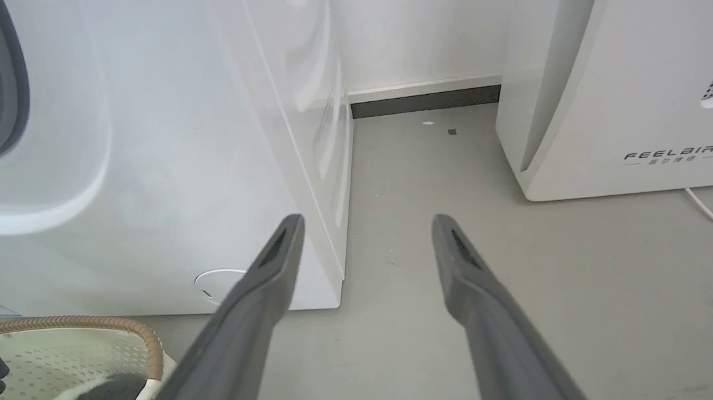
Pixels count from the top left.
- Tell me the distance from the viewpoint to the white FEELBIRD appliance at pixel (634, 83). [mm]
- The camera is 353 millimeters from the white FEELBIRD appliance at pixel (634, 83).
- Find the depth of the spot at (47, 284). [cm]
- 41.1 centimeters, roughly.
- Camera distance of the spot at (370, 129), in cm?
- It's about 77.4 centimeters away.
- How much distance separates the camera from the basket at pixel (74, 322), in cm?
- The depth is 33.6 centimeters.
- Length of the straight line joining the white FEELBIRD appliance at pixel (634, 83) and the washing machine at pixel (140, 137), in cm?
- It comes to 49.3 centimeters.
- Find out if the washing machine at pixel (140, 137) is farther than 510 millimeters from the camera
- Nope.
